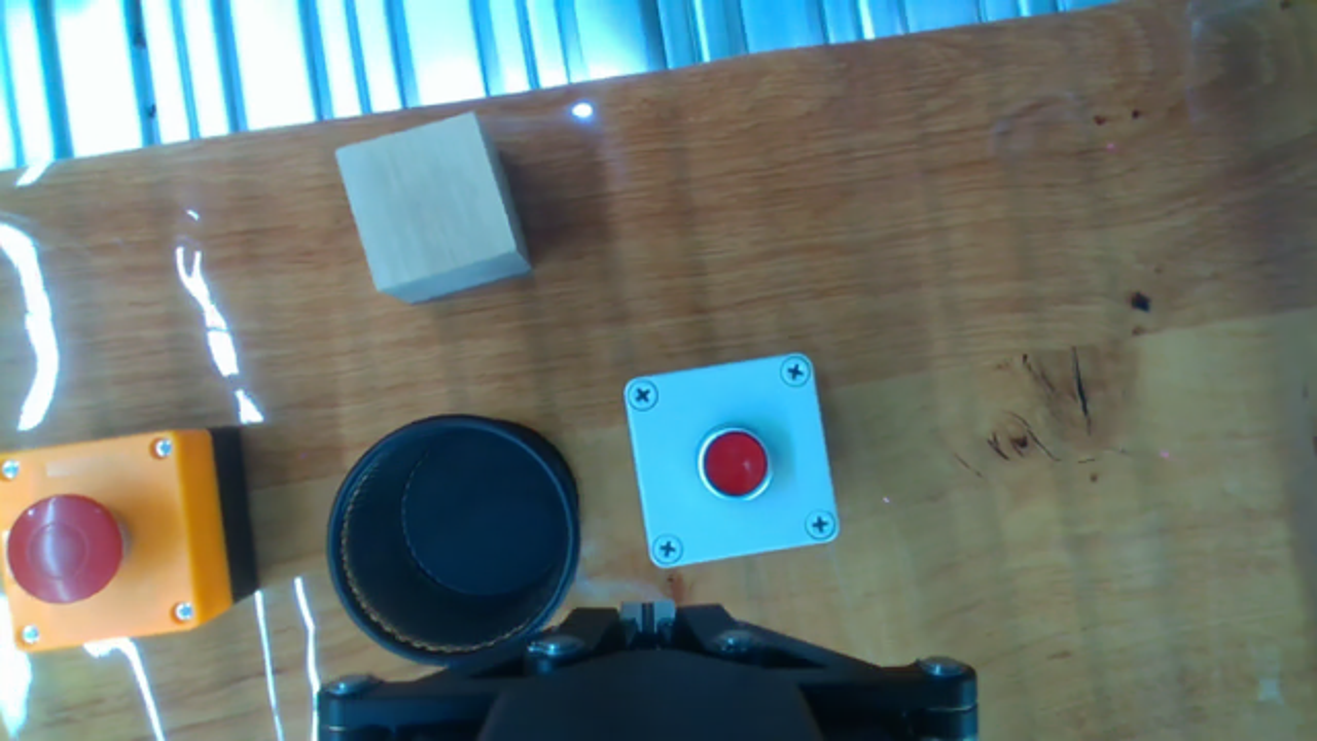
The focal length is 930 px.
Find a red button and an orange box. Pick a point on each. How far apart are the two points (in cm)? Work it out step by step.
Red button: at (66, 538), depth ≈ 33.5 cm
Orange box: at (161, 476), depth ≈ 36.1 cm
Offset in the image plane ≈ 2.8 cm
Depth offset = 36.1 - 33.5 = 2.6 cm
Distance = √(offset in the image plane² + depth offset²) = √(2.8² + 2.6²) = 3.8 cm
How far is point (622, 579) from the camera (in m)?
0.433
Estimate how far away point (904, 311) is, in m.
0.445
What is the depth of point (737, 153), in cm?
44.3
